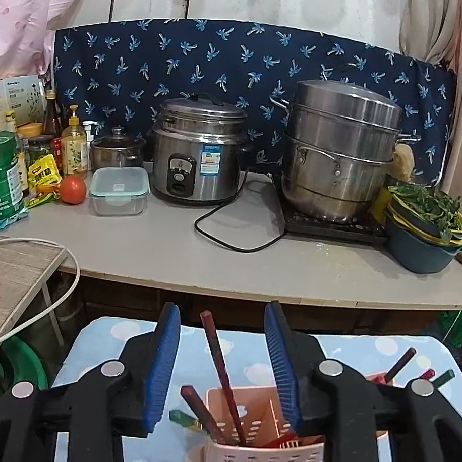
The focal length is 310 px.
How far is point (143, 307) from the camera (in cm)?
69.7
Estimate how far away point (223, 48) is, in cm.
84.7
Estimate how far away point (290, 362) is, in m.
0.083
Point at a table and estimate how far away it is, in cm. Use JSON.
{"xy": [100, 345], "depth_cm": 43.1}
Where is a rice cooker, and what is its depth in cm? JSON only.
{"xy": [198, 154], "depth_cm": 72.5}
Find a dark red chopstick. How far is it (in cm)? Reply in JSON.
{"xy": [221, 370], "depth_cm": 23.3}
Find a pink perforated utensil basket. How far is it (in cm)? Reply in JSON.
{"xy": [264, 461], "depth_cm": 20.8}
